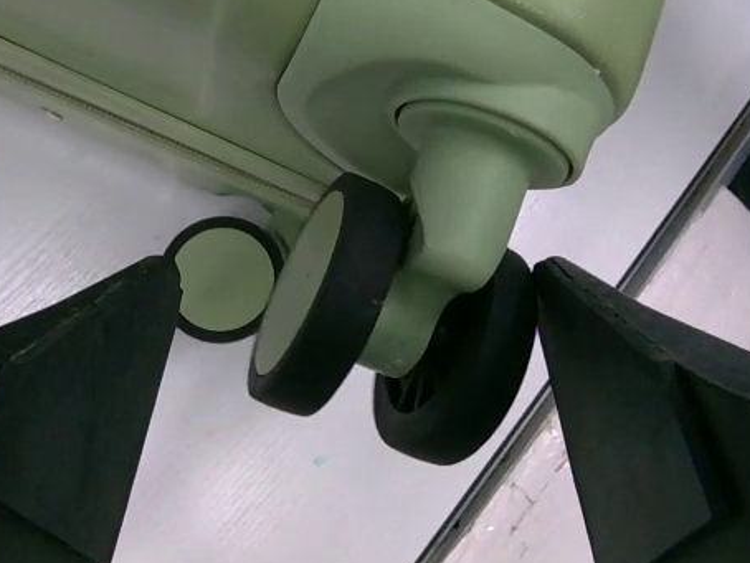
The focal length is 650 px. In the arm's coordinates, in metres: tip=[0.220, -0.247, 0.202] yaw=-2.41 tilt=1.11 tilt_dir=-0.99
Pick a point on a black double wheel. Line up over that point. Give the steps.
Black double wheel: pixel (342, 316)
Where the gripper would land: (354, 256)
Gap right in the image ~ -0.006 m
Gap up in the image ~ -0.013 m
Image right, in the arm's axes = (cos(yaw), sin(yaw)) = (cos(-2.41), sin(-2.41)) = (-0.744, -0.668)
Image up, in the arm's axes = (-sin(yaw), cos(yaw)) = (0.668, -0.744)
Move = gap right * image right + gap up * image up = -0.006 * (-0.744, -0.668) + (-0.013) * (0.668, -0.744) = (-0.004, 0.014) m
Target = tip + move = (0.220, -0.247) + (-0.004, 0.014) = (0.216, -0.233) m
Length of the move = sqrt((-0.004)**2 + 0.014**2) = 0.015 m
Lined up already (within 0.02 m)? 0.015 < 0.02, so yes
